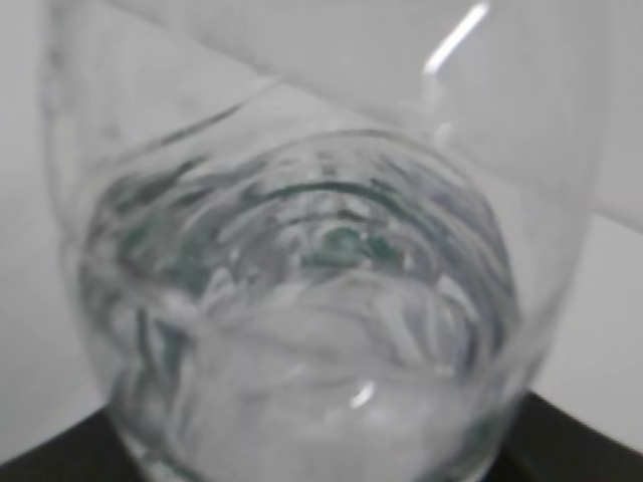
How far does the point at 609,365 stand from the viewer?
14.13 inches

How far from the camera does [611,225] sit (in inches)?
19.12

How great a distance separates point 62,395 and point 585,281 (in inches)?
15.40

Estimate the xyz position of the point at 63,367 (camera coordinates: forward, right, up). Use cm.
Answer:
(26.8, -14.0, -7.8)

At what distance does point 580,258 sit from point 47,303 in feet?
1.355

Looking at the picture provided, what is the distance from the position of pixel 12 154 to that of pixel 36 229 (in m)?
0.082

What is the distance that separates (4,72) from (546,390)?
1.655 feet

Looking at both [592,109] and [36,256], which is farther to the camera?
[592,109]

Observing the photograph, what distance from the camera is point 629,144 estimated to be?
1.448 feet

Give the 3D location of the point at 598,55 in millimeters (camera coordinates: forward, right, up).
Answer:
(408, 225, 137)

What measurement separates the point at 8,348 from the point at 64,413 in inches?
2.00

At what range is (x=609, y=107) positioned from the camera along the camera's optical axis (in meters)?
0.427

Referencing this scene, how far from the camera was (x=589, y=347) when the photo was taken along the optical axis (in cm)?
36.6

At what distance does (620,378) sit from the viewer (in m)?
0.353

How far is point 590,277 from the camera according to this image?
1.388ft

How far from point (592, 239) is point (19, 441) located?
1.521ft

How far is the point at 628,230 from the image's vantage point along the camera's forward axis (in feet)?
1.598

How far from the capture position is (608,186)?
0.474 metres

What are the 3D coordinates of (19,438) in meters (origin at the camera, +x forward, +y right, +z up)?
(0.238, -0.146, -0.104)

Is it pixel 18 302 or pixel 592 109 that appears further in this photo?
pixel 592 109
